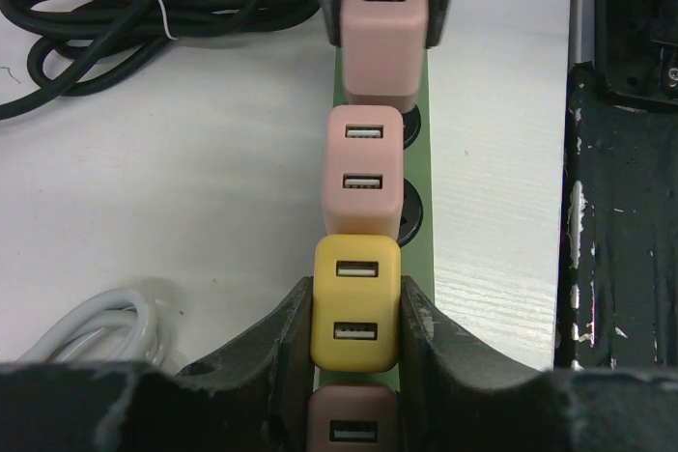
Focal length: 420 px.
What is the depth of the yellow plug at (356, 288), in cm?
12.0
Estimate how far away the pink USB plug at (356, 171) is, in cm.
13.5
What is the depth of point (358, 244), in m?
0.13
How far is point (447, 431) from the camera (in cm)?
5.8
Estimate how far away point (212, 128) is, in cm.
22.2
